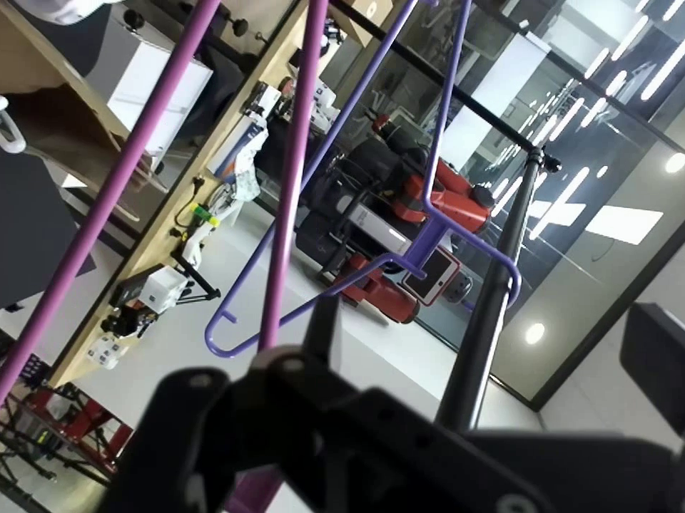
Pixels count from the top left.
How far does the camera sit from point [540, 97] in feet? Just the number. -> 11.5
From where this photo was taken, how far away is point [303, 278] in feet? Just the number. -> 8.4
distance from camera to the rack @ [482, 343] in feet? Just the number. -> 1.1
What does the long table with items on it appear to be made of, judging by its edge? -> Its edge appears to be made of light-coloured wood.
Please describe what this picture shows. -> The picture shows a tilted view of an indoor workspace, with a purple hanger near a black rod in front of a cluttered table, red and black equipment, and glass panels.
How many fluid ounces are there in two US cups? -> There are 16 US fluid ounces in two US cups.
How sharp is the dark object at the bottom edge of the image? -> Blurry and out of focus.
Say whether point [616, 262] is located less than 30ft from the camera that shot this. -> Yes
